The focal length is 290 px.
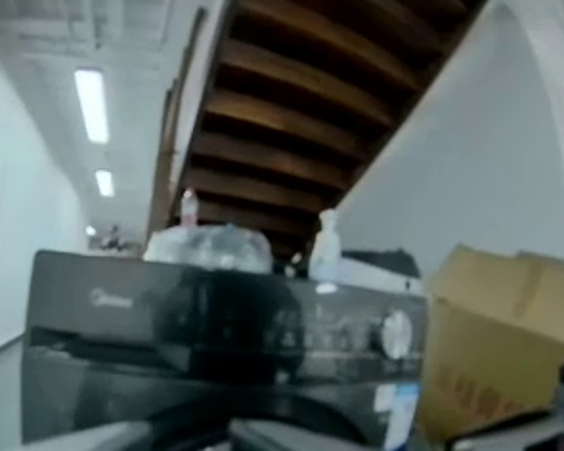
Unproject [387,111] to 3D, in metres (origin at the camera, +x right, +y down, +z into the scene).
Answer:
(0.681, -0.720, 1.886)

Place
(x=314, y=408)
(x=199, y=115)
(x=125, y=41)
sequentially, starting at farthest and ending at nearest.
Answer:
(x=125, y=41) > (x=199, y=115) > (x=314, y=408)

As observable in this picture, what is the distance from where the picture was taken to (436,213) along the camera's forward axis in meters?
1.739

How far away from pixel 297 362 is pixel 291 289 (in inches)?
3.54

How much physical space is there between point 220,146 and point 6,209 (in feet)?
5.607

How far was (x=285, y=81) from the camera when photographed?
1534 mm

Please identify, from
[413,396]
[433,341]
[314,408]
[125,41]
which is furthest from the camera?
[125,41]

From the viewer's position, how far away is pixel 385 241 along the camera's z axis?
2.030 metres

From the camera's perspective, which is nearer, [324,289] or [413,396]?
[324,289]

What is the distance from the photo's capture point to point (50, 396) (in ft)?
0.694

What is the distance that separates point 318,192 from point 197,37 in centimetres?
135.9

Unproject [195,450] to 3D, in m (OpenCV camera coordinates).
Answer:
(-0.087, 0.267, 0.267)

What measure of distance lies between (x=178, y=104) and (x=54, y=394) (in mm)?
2112

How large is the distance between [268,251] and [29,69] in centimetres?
233.1

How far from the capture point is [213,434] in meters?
0.277

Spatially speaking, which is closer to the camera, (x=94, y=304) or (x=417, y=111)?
(x=94, y=304)

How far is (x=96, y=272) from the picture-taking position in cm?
26.8

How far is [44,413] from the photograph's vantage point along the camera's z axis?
0.203 meters

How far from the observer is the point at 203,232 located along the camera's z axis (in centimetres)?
123.4

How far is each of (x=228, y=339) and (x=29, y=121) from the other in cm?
272.2

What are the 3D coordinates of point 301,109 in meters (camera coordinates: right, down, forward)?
(0.136, -0.709, 1.821)

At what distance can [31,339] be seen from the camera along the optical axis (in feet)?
0.723

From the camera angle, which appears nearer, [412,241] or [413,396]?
[413,396]
